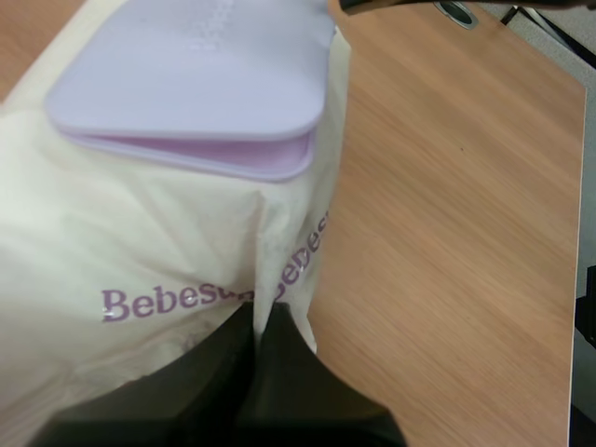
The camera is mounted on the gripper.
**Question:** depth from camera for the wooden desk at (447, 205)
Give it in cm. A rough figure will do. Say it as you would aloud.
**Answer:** twenty-five centimetres

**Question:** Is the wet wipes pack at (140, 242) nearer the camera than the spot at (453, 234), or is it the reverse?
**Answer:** the wet wipes pack at (140, 242)

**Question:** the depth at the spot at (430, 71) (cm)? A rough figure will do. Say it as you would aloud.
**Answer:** thirty-five centimetres

